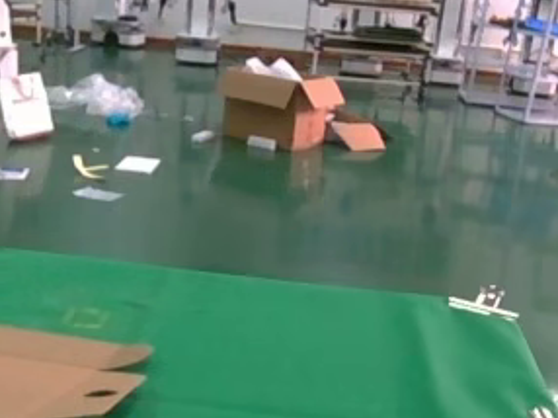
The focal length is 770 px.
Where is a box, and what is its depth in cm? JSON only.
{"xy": [272, 108], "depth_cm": 434.9}
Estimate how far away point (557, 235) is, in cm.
346.2
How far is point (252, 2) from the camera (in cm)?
635.1
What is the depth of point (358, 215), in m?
3.493
